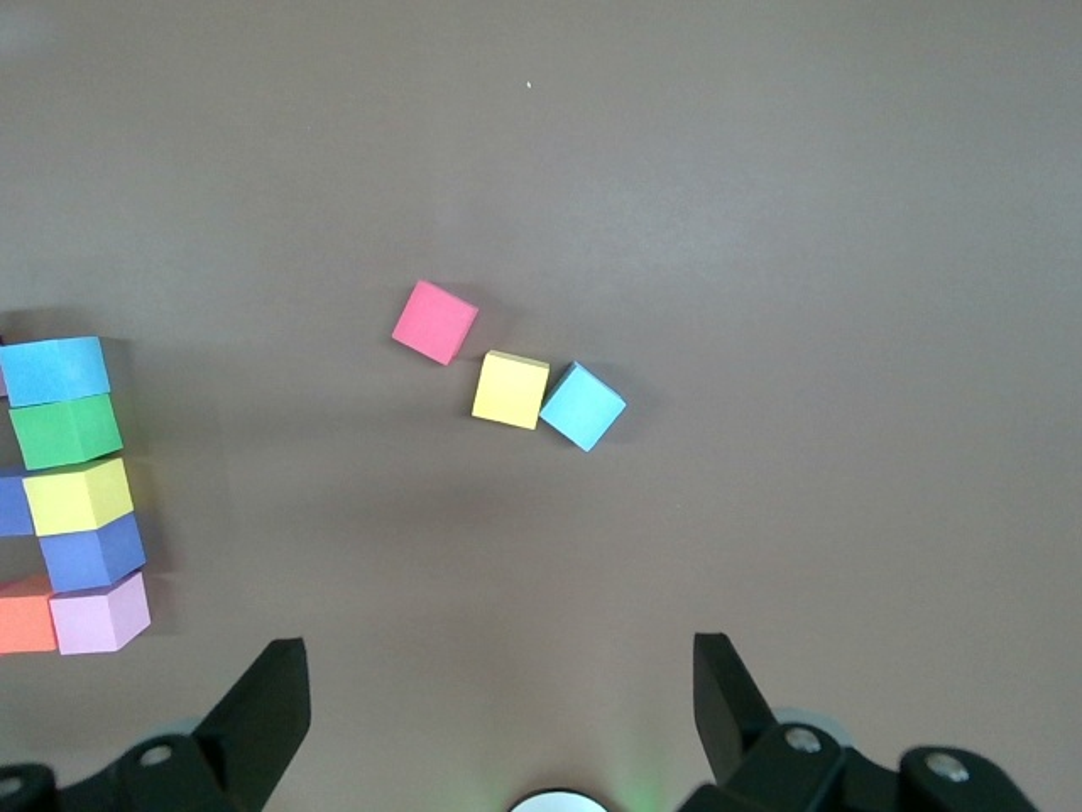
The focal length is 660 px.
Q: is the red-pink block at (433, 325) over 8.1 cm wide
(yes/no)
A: No.
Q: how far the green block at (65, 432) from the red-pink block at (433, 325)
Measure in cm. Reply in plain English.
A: Straight-line distance, the green block at (65, 432) to the red-pink block at (433, 325): 37.7 cm.
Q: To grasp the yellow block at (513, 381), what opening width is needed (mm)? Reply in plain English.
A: Edge to edge, the yellow block at (513, 381) spans 62 mm.
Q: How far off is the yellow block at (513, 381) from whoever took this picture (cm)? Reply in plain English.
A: The camera is separated from the yellow block at (513, 381) by 61.9 cm.
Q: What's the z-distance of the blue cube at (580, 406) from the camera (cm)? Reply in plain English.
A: The estimated depth of the blue cube at (580, 406) from the camera is 62.5 cm.
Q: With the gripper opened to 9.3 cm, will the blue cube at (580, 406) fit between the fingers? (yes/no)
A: Yes.
